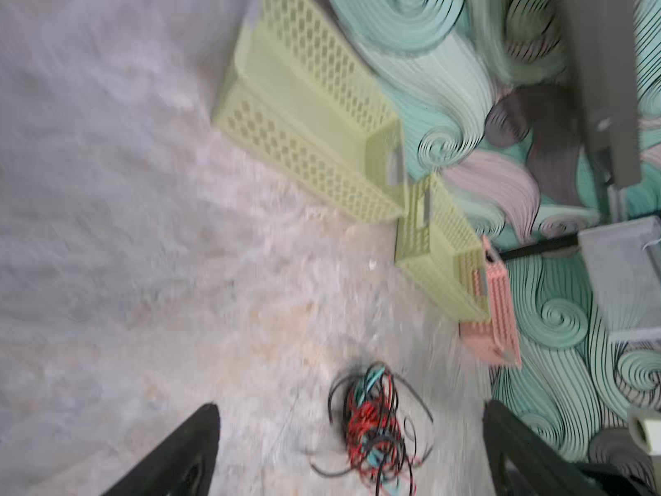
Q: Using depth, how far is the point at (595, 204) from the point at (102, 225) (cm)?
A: roughly 102.7 centimetres
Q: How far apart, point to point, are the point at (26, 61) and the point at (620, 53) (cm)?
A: roughly 61.3 centimetres
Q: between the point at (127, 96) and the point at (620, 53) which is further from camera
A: the point at (620, 53)
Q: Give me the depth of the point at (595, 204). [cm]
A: roughly 71.2 centimetres
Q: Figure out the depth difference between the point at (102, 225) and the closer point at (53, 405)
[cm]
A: roughly 4.4 centimetres
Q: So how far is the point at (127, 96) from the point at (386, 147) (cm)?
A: roughly 38.1 centimetres
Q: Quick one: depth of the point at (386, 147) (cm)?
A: roughly 51.5 centimetres
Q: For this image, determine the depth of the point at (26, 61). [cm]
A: roughly 22.5 centimetres
